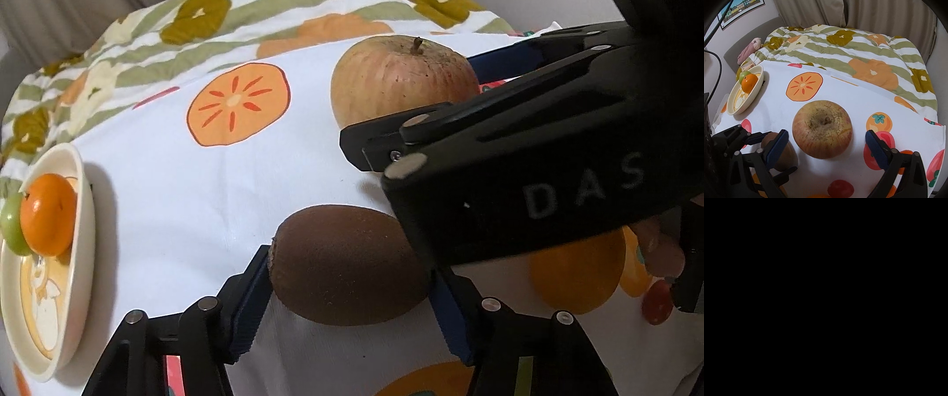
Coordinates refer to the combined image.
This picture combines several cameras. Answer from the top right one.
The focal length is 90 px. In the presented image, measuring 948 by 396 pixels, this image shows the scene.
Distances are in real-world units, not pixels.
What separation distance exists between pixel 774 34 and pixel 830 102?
53.71 inches

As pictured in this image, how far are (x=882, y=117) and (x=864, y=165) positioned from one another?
84 millimetres

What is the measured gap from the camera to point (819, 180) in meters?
0.10

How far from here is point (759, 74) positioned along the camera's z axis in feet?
0.83

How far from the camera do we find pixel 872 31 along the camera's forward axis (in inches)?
28.37

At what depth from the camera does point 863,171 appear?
0.10 m

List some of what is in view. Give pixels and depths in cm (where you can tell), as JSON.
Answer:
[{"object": "pink soft toy", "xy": [749, 49]}, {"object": "striped flowered quilt", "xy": [849, 50], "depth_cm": 53.5}, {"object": "small red tomato", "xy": [840, 188]}, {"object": "cream bowl", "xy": [754, 89], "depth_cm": 18.5}, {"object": "green fruit", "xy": [744, 75]}, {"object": "large yellow-red apple", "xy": [822, 129], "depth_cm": 8.5}]

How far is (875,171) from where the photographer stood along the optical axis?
0.10 m

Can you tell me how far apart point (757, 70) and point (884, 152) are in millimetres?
394

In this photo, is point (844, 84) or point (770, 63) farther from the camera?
point (770, 63)

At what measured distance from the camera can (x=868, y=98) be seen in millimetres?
159

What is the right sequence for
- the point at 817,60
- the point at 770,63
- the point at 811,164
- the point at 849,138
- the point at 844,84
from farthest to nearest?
1. the point at 817,60
2. the point at 770,63
3. the point at 844,84
4. the point at 811,164
5. the point at 849,138

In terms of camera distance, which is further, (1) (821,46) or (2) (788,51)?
(2) (788,51)

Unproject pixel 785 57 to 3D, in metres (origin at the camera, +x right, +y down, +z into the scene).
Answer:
(-0.333, -0.390, 0.659)

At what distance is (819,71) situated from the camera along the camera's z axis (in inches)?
8.94

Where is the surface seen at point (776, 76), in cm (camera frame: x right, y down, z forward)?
(-14.2, -8.0, 23.7)

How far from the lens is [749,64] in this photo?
641 mm

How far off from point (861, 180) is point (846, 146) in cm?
7.4
